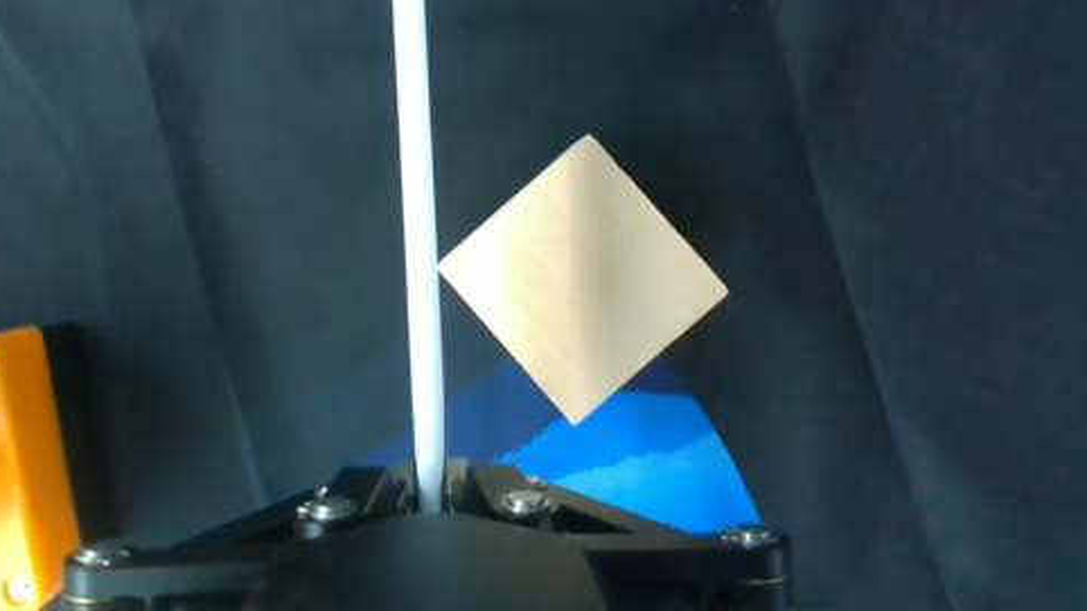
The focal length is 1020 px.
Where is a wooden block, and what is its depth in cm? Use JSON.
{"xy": [578, 273], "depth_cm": 28.8}
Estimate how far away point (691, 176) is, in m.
0.345
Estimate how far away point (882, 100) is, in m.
0.345
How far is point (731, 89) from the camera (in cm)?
34.6
